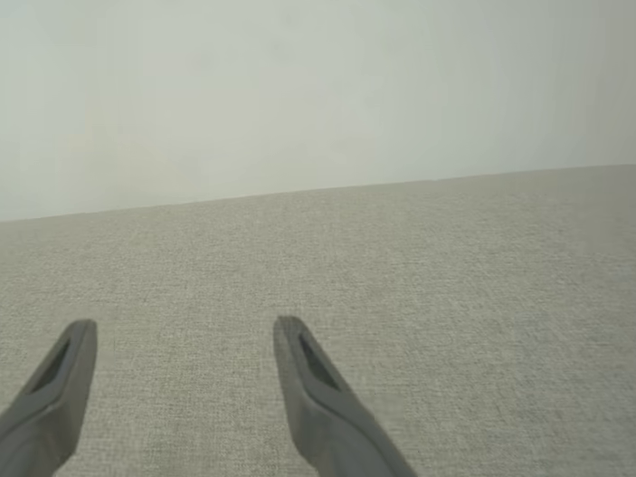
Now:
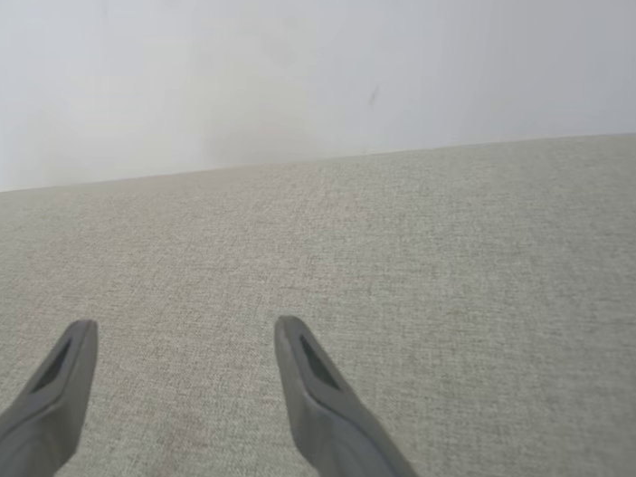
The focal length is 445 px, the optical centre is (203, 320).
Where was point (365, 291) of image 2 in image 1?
[148, 305]
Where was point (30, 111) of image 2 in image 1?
out of view
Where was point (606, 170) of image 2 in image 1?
[306, 224]
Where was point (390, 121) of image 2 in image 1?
[210, 181]
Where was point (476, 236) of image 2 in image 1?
[220, 268]
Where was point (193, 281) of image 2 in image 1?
[36, 305]
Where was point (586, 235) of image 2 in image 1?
[278, 265]
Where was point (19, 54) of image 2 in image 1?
out of view
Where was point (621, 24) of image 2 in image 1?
[354, 117]
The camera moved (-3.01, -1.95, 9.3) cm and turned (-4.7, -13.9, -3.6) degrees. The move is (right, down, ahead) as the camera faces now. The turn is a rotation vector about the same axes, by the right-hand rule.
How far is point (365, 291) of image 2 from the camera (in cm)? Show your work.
In image 1: (148, 305)
Lens distortion: small
Corrected for the turn = (148, 305) rotated by (4.7, 13.9, 3.6) degrees = (259, 268)
Parallax in x = 259 - 365 = -106 px
Pixels from centre = 259 - 203 = 56 px
Depth = (focal length × move right - pixels from centre × move ahead) / parallax = (445 × (-3.01) - 56 × 9.3) / (-106) = (-1339.45 - 520.8) / (-106) = -1860.25 / (-106) = 17.5 cm
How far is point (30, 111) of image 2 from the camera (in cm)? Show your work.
In image 1: out of view, so can't triangulate
Depth ≈ 58.7 cm
